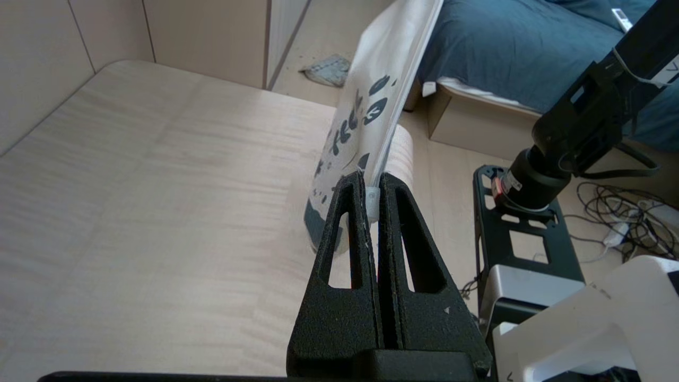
| the spot at (649,244) camera depth | 145 centimetres |
| the spot at (576,311) or the spot at (514,29) in front | the spot at (576,311) |
| the spot at (205,206) depth value | 29 centimetres |
| the spot at (434,136) observed depth | 161 centimetres |
| distance camera to the spot at (45,162) | 28 centimetres |
| the spot at (45,162) → the spot at (649,244) length | 196 centimetres |
